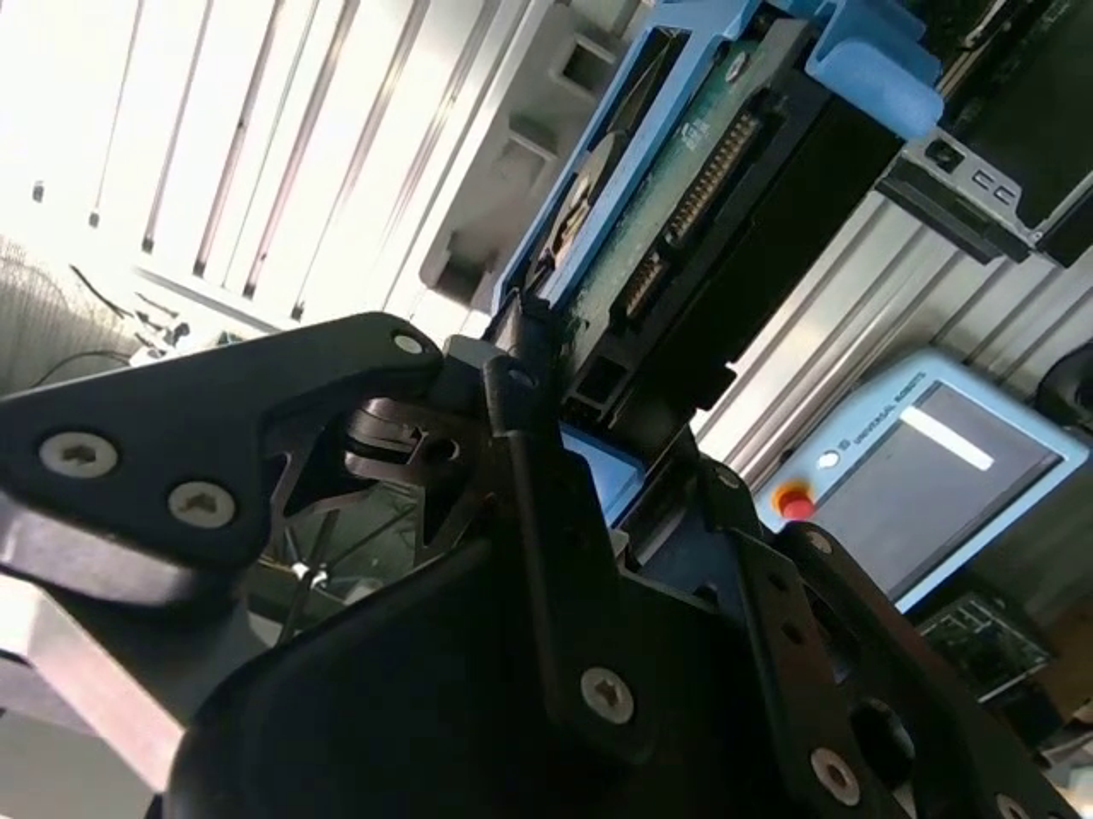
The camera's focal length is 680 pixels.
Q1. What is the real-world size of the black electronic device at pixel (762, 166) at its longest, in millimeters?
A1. It measures roughly 70 mm.

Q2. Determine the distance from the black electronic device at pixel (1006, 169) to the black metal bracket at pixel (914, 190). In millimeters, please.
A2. About 101 mm apart.

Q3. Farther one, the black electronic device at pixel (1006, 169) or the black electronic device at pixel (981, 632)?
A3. It's the black electronic device at pixel (981, 632).

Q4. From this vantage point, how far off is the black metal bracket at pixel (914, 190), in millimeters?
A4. The depth is 355 mm.

